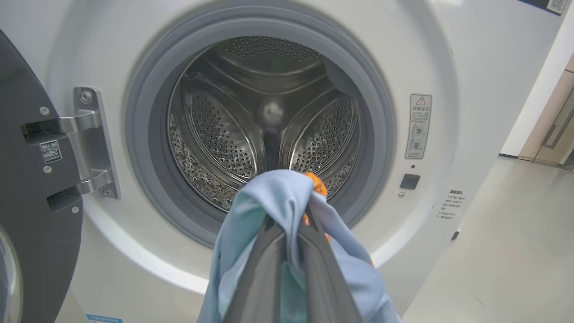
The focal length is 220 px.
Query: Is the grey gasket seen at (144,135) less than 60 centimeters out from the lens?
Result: Yep.
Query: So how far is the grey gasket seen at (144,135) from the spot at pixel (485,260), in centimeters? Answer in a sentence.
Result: The vector from the grey gasket seen at (144,135) to the spot at pixel (485,260) has a length of 131 centimeters.
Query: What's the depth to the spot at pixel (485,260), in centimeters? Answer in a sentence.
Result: Relative to the camera, the spot at pixel (485,260) sits at a depth of 92 centimeters.
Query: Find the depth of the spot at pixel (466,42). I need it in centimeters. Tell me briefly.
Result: The depth of the spot at pixel (466,42) is 19 centimeters.
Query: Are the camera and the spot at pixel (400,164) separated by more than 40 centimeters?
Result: Nope.
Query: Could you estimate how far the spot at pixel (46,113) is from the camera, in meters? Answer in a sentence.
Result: The camera is separated from the spot at pixel (46,113) by 0.19 meters.
